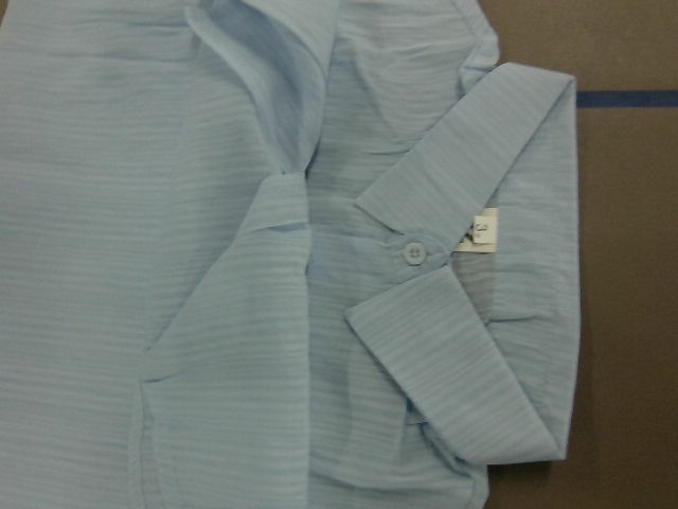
The image puts the surface at column 228, row 444 at a depth of 10.3 in.
The image puts the surface at column 451, row 343 at a depth of 10.0 in.
The image puts the surface at column 409, row 212 at a depth of 10.8 in.
The image puts the surface at column 259, row 256 at a depth of 10.7 in.
The image puts the surface at column 504, row 301 at a depth of 10.0 in.
The image puts the surface at column 272, row 380 at a depth of 10.3 in.
